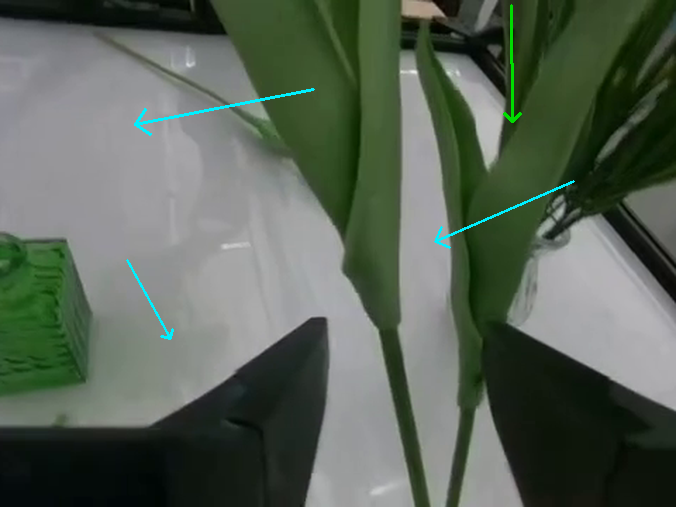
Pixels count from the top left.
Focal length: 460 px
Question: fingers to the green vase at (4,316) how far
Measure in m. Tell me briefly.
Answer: The distance separating the green vase at (4,316) from the fingertips is 0.199 m.

